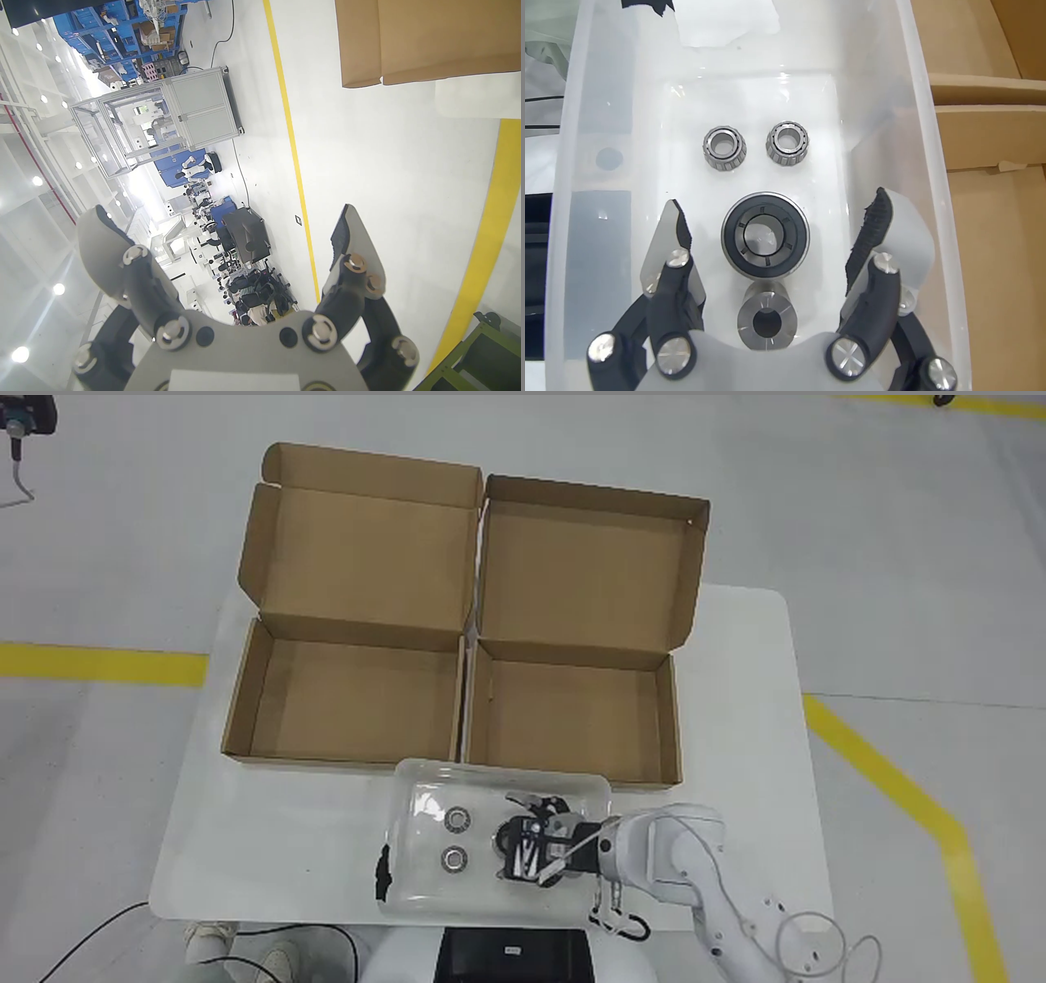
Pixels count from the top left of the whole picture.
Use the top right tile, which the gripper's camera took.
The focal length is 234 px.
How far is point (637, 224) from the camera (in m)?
0.201
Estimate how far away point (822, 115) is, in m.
0.219
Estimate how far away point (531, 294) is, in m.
0.425
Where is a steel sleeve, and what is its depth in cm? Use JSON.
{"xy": [767, 321], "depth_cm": 14.4}
